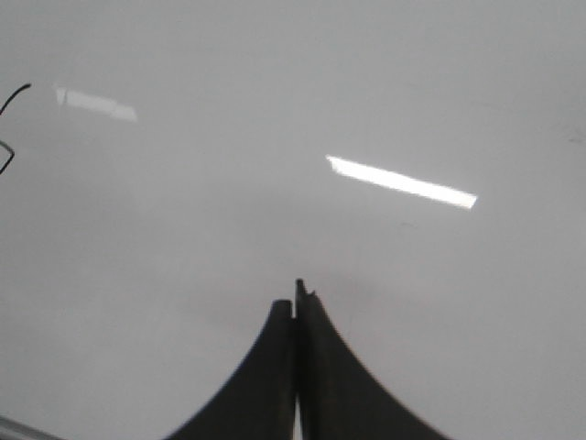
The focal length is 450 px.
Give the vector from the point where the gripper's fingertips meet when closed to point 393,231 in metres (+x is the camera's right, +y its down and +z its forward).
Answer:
(0.075, -0.015, 0.224)

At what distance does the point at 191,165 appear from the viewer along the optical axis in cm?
36.2

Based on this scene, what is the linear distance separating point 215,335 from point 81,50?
25.7 centimetres

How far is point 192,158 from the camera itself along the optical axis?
36.1cm

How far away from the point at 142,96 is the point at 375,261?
0.747 feet

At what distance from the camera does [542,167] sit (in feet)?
1.067

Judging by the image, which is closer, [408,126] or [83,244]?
[408,126]

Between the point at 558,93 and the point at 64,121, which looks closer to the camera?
the point at 558,93

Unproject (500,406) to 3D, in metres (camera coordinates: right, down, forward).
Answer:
(0.153, 0.143, 0.330)

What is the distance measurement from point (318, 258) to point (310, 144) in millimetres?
88

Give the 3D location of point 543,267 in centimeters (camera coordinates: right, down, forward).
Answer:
(18.1, 4.1, 32.6)

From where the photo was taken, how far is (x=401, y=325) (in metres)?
0.340

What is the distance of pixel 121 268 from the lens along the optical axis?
0.372 m

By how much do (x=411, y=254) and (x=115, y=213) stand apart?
0.239m

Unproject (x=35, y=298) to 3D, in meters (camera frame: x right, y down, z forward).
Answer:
(-0.215, 0.075, 0.385)

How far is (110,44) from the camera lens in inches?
14.57

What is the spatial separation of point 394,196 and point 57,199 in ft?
0.905

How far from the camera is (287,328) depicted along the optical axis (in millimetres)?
95

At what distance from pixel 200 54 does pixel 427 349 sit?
28.6 centimetres

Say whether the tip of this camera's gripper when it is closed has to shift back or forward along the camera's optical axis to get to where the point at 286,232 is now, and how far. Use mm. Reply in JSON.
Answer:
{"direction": "forward", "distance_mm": 235}

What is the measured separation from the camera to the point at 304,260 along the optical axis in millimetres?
350

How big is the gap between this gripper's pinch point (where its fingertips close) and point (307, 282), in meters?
0.235

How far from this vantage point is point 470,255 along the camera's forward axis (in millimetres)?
333

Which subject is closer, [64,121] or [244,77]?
[244,77]

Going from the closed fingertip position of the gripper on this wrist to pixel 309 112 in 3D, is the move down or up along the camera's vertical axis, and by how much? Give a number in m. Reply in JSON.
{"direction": "up", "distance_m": 0.107}
